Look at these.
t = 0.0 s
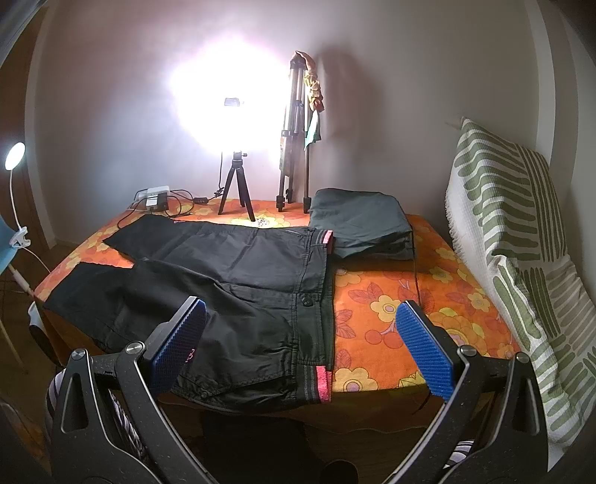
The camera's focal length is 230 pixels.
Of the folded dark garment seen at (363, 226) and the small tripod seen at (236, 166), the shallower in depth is the folded dark garment.
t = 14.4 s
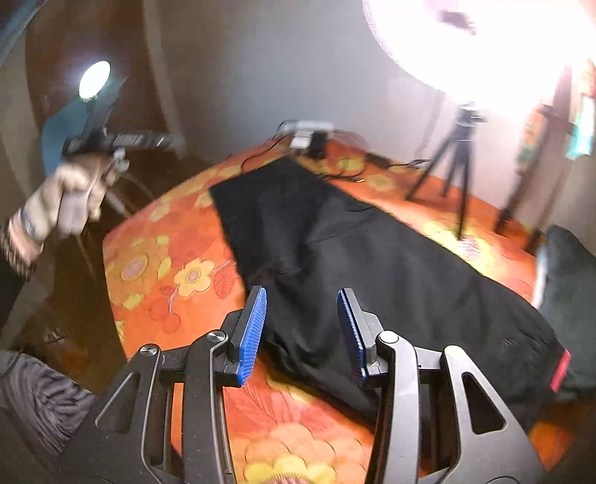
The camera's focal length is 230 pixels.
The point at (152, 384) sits 0.047 metres from the camera.
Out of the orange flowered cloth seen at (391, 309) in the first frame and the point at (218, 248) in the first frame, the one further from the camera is the point at (218, 248) in the first frame.
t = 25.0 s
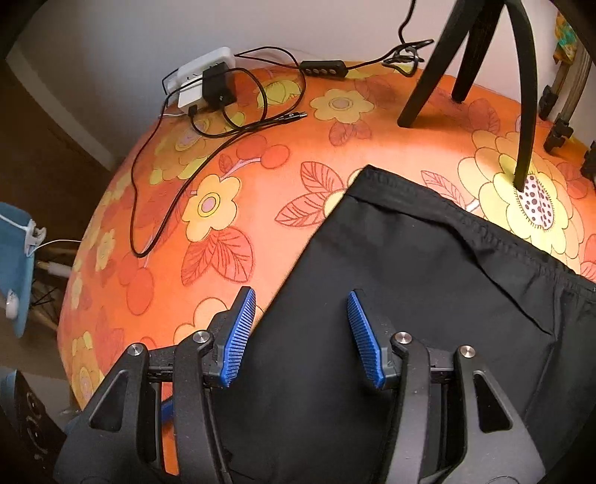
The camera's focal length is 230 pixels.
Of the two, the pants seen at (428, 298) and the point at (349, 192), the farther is the point at (349, 192).
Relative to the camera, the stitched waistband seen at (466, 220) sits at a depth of 0.126 metres.
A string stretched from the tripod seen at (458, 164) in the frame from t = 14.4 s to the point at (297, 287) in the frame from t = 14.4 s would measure 0.301 metres.
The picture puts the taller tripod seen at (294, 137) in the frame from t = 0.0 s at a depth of 0.612 metres.
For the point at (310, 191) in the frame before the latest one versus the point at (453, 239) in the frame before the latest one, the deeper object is the point at (310, 191) in the frame before the latest one.
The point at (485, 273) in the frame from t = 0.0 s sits 0.448 metres from the camera.
